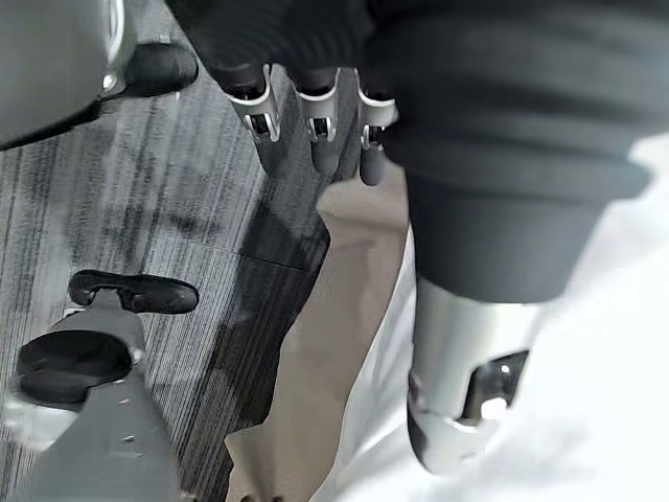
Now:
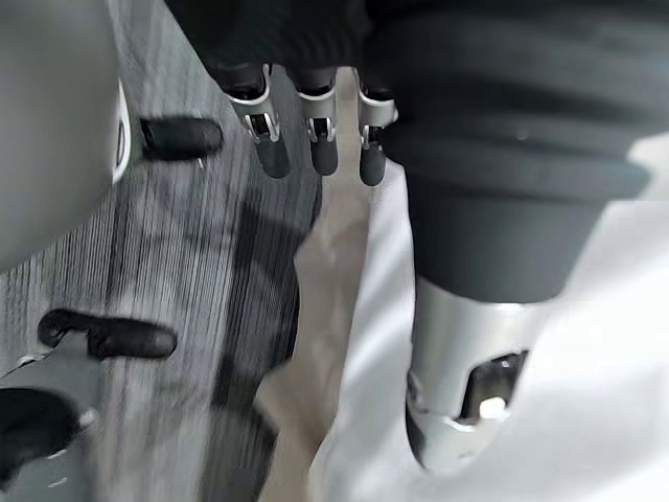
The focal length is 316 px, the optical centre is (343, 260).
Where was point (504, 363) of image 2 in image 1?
on the gripper
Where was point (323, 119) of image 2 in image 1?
on the gripper
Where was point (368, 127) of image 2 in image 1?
on the gripper
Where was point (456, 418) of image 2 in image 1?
on the gripper
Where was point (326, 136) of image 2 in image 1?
on the gripper
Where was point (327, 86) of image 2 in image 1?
on the gripper
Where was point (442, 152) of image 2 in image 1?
on the gripper
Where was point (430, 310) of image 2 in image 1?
on the gripper
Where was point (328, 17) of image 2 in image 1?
on the gripper
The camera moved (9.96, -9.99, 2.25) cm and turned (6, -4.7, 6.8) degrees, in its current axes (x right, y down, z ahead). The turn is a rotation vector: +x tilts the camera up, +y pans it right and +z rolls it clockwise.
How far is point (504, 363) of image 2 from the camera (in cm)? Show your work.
Match in image 1: it moves with the camera, so can't triangulate
Depth ≈ 6.7 cm
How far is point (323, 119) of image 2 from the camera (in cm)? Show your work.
Match in image 1: it moves with the camera, so can't triangulate
Depth ≈ 16.2 cm
